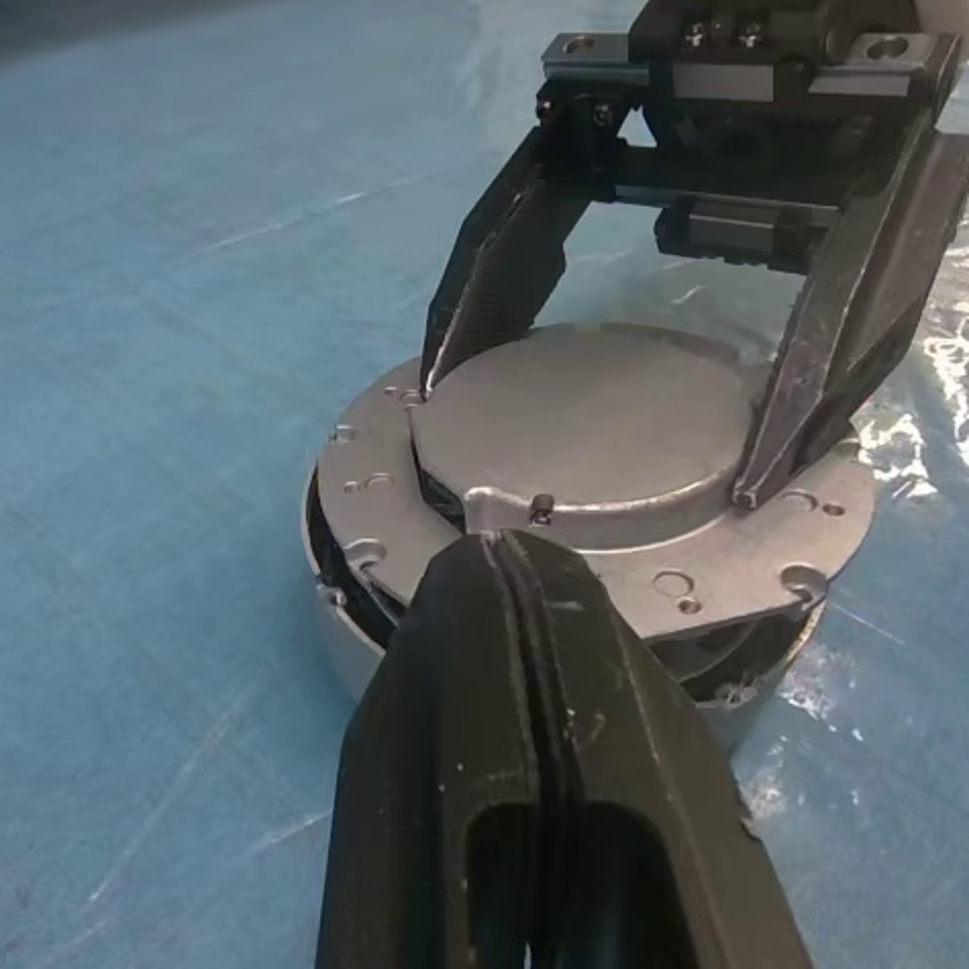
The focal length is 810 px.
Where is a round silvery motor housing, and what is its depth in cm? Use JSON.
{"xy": [586, 437], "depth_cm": 12.6}
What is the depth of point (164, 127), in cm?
37.9
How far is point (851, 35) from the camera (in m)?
0.137
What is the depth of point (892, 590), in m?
0.181
